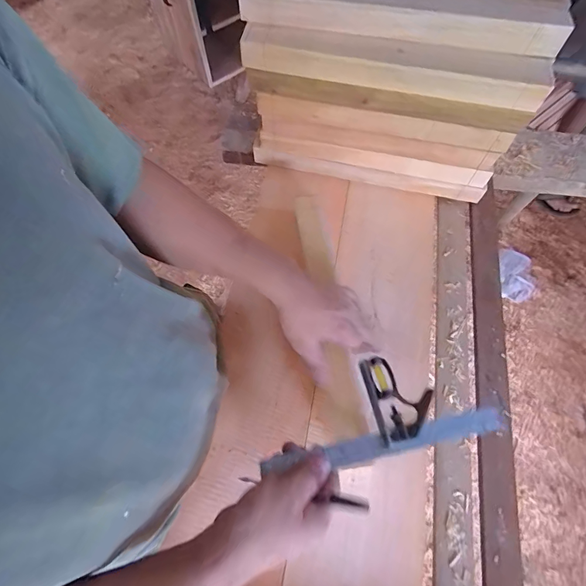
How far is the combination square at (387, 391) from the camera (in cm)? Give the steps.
Edge pixels: (259, 472), (497, 411)
Real span ≈ 28.7 cm
Span in pixels = sqrt((497 - 259)^2 + (472 - 411)^2) = 246 px
Focal length ≈ 370 px
Distance = focal length * real span / span in pixels = 370 * 28.7 / 246 = 43.2 cm
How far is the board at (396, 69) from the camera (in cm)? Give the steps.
Edge pixels: (240, 46), (552, 89)
Real span ≈ 40.4 cm
Span in pixels = sqrt((552 - 240)^2 + (89 - 46)^2) = 315 px
Distance = focal length * real span / span in pixels = 370 * 40.4 / 315 = 47.5 cm
